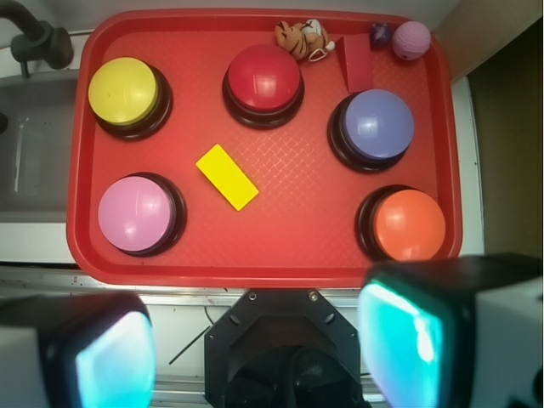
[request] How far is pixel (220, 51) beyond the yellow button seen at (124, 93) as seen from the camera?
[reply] 4.3 cm
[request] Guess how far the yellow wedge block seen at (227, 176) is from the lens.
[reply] 27.6 cm
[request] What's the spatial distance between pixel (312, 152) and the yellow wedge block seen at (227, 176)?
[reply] 9.4 cm
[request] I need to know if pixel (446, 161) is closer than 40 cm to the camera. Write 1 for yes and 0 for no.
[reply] 1
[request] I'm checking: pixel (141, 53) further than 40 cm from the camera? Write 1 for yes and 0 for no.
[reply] 0
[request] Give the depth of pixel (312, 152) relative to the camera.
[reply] 29.6 cm
